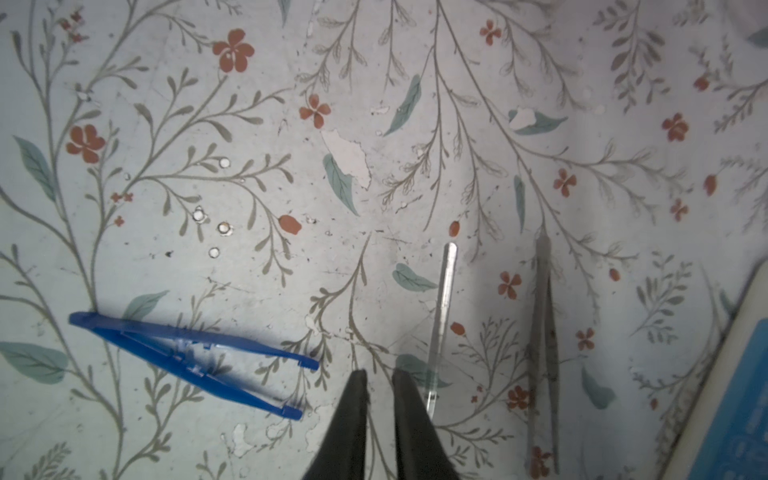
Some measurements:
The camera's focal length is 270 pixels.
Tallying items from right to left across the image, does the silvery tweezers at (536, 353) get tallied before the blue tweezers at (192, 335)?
Yes
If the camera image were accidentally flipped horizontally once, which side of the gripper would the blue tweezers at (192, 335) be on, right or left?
Right
